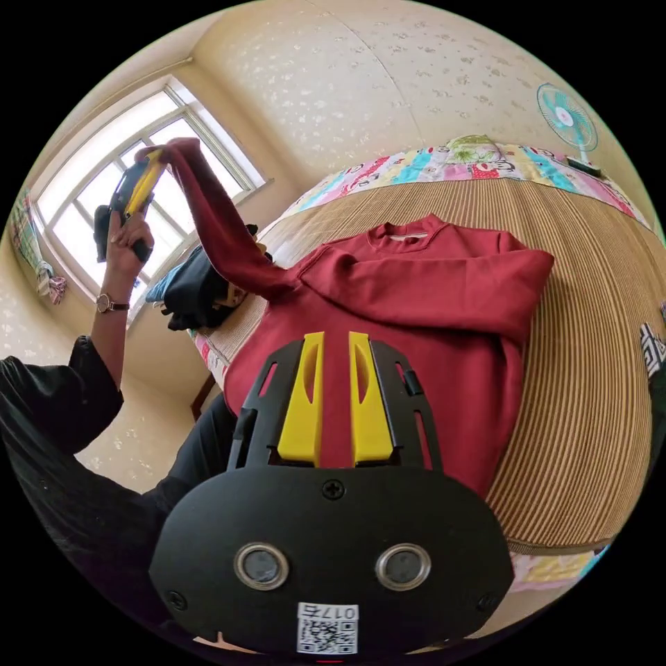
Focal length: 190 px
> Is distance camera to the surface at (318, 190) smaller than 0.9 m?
no
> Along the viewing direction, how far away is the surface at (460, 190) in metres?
0.430
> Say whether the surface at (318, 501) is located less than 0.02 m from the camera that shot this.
no
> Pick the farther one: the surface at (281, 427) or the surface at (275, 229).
surface at (275, 229)
